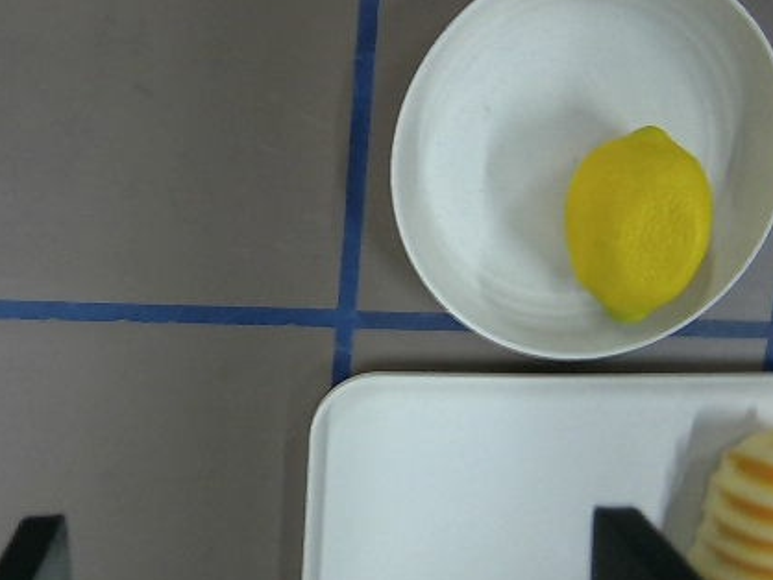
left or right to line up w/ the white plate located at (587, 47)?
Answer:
Right, as far as I can tell.
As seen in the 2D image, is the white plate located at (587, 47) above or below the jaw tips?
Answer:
In the 2D image, the white plate located at (587, 47) is above the jaw tips.
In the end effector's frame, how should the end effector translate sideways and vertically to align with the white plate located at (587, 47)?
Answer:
Move the gripper 147 mm right and 114 mm up.
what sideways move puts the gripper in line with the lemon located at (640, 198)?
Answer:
158 mm right, approximately.
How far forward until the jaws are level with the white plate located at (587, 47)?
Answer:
Something like 277 mm.
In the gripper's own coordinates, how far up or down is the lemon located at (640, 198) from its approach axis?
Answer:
In the end effector's frame, the vertical correction needed to align with the lemon located at (640, 198) is 43 mm up.
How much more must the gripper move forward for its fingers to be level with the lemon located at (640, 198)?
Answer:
Close to 233 mm.
